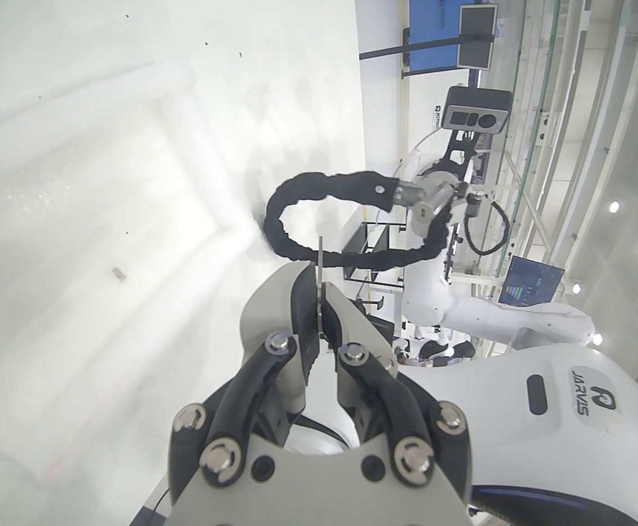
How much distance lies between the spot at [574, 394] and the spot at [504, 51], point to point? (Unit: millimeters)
4645mm
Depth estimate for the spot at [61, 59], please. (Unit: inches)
6.2in
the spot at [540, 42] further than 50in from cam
Yes
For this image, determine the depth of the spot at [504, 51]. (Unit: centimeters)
332.2cm
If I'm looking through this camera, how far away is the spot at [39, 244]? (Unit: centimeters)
14.8cm
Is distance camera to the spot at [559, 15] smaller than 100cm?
No
